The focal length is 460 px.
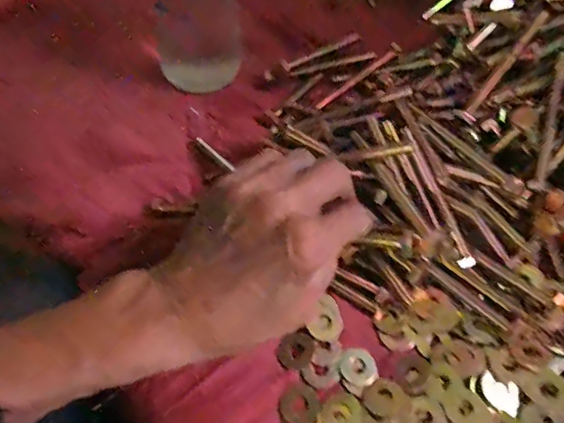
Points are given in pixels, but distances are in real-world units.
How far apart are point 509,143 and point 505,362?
0.545ft

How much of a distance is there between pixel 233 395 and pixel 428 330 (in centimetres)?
13.9

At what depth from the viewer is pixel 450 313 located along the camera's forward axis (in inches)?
12.63

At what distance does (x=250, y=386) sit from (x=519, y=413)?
16.7 cm

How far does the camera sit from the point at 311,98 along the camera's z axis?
41.3cm

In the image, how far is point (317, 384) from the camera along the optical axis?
0.964 feet

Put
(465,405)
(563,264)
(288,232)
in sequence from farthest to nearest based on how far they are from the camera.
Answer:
(563,264) → (465,405) → (288,232)

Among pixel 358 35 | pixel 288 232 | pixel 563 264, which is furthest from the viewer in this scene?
pixel 358 35

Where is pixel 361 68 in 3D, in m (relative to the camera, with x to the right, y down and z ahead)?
(0.073, -0.131, 0.422)

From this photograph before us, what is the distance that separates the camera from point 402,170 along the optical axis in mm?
320

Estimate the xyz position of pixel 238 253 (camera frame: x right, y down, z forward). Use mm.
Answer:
(-22, 21, 233)

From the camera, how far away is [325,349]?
304 mm

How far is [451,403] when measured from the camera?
0.283 metres

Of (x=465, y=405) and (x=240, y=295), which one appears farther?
(x=465, y=405)

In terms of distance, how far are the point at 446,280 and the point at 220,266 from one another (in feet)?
0.570

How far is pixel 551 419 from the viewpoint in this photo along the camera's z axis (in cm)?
27.5

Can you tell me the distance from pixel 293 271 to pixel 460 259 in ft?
0.501

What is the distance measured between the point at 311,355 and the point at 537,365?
142mm

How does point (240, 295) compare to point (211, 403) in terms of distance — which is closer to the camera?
point (240, 295)

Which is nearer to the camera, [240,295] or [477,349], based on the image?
[240,295]

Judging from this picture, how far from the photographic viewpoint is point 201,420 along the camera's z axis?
28.7 cm

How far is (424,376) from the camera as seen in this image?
293 millimetres

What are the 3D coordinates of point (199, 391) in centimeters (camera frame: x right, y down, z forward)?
(-5.2, 11.3, 29.0)
